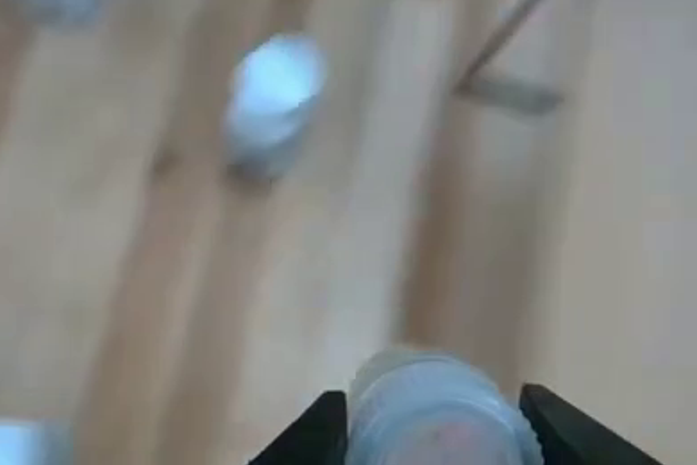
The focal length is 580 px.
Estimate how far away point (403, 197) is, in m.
0.41
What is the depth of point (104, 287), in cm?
35.7
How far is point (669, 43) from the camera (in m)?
0.49
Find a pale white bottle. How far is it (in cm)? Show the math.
Position in the image: (281, 72)
Opposite edges: (232, 91), (310, 117)
Apparent span = sqrt((310 - 232)^2 + (117 - 91)^2) = 82 px
Actual span: about 4.5 cm
Depth = focal length * actual span / apparent span = 580 * 4.5 / 82 = 31.8 cm
